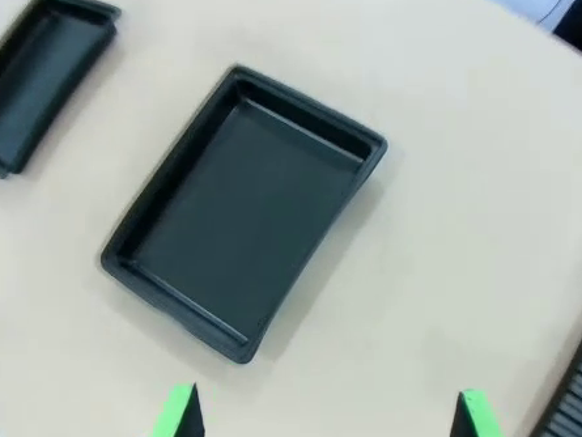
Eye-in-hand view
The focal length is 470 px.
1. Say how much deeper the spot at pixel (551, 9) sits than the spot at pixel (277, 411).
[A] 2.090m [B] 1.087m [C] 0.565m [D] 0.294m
[B] 1.087m
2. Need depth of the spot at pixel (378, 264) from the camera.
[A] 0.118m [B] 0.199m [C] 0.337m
[C] 0.337m
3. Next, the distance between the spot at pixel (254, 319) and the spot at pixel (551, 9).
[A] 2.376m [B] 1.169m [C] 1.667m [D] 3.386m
[C] 1.667m
